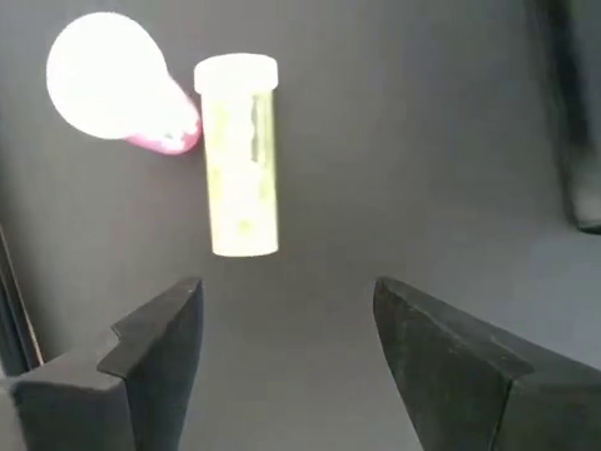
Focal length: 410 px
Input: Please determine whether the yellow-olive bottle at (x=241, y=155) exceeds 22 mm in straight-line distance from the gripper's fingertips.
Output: yes
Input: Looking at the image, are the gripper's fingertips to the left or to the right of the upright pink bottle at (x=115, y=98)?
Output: right
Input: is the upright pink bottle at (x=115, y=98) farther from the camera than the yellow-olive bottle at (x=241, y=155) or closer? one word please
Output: closer
